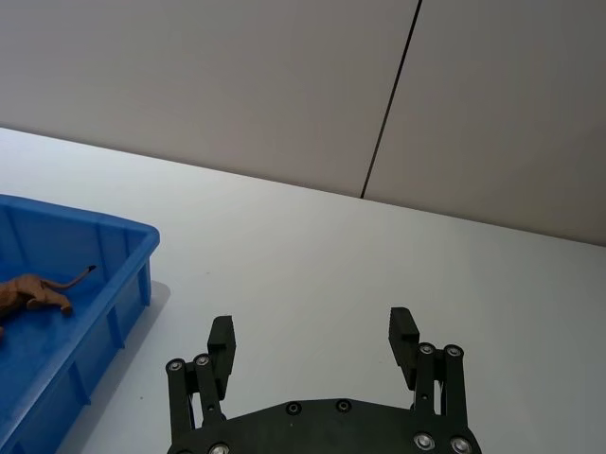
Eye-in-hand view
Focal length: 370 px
Q1. Do you think the spot at pixel (58,90) or the spot at pixel (299,365) is closer to the camera? Format: JSON
A1. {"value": "spot at pixel (299,365)"}

Q2. How far does the camera sit from the spot at pixel (583,108), in inches? Format: JSON
A2. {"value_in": 18.1}

Q3. What's the straight distance from the spot at pixel (371,227) over to the spot at pixel (258,33), in inches? Format: JSON
A3. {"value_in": 11.2}

Q4. How far do you reckon the spot at pixel (507,373) is from the spot at pixel (58,90), in inches? Format: JSON
A4. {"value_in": 25.8}

Q5. I'm trying to figure out if the spot at pixel (507,373) or the spot at pixel (258,33) is closer to the camera. Which? Format: JSON
A5. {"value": "spot at pixel (507,373)"}

Q6. what is distance between the spot at pixel (299,365) and the spot at pixel (583,108)
In inches, please. Format: JSON
A6. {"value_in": 18.3}

Q7. Distance of the spot at pixel (65,201) from the lens, in inches? Format: JSON
A7. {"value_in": 17.0}

